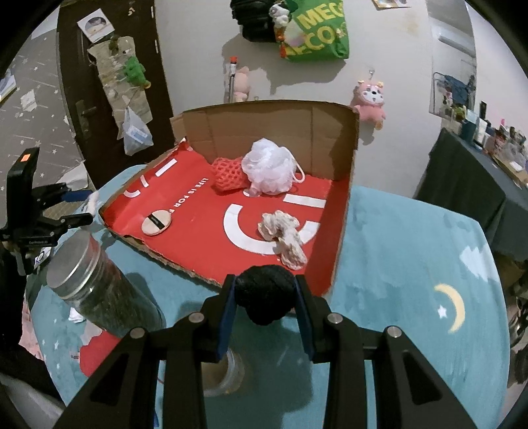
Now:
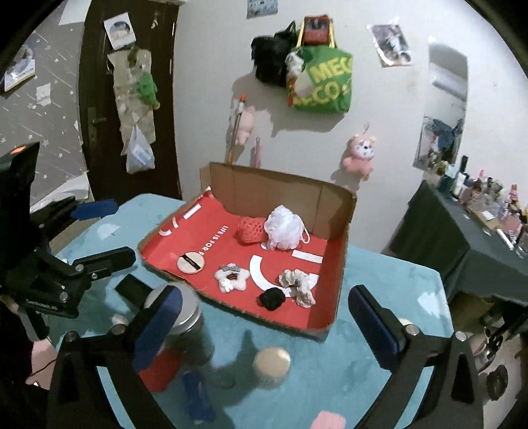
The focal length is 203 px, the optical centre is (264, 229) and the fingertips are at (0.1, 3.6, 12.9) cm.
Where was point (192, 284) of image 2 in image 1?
[152, 247]
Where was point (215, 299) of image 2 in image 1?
[171, 262]
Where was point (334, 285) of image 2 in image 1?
[336, 233]
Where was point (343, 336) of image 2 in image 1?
[357, 312]
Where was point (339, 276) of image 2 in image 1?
[342, 218]
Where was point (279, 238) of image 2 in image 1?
[260, 177]
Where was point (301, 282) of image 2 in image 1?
[285, 229]
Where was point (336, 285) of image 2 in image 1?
[338, 232]
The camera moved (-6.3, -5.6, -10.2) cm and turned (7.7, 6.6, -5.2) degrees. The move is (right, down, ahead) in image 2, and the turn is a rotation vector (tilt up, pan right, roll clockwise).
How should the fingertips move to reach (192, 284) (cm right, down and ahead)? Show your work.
Match in image 1: (152, 247)
Lens distortion: too large to triangulate
Depth ≈ 33.3 cm
Right of the camera ≈ -12.7 cm
Down from the camera ≈ 9.9 cm
Offset = (right, down, depth) - fingertips = (-12.7, 9.9, 33.3) - (0.1, 3.6, 12.9) = (-12.8, 6.3, 20.4) cm
Between the fingers? no
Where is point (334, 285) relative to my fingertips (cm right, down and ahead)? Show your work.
Match in image 1: (336, 233)
Lens distortion: too large to triangulate
Depth ≈ 31.3 cm
Right of the camera ≈ 11.5 cm
Down from the camera ≈ 9.4 cm
Offset = (right, down, depth) - fingertips = (11.5, 9.4, 31.3) - (0.1, 3.6, 12.9) = (11.4, 5.8, 18.4) cm
Between the fingers? no
